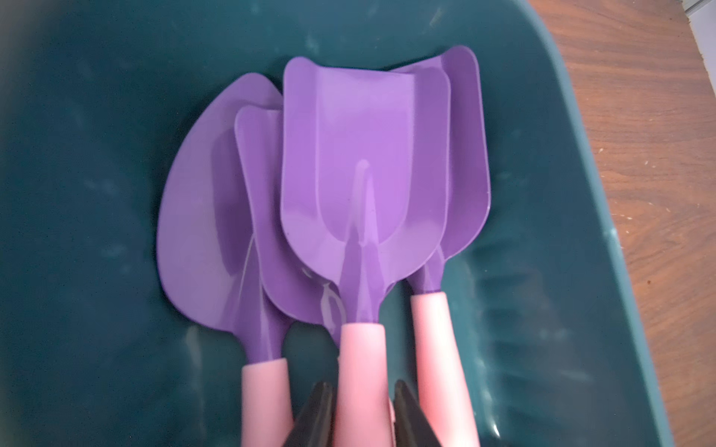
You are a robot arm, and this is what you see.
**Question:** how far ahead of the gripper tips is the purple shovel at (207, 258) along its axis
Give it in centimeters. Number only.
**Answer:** 2.5

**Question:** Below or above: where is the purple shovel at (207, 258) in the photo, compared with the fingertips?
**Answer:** above

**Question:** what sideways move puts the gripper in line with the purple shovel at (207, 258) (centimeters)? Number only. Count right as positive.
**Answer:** -6.1

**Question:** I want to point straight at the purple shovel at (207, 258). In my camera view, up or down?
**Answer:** up

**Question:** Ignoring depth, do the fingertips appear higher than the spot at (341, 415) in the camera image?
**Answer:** yes

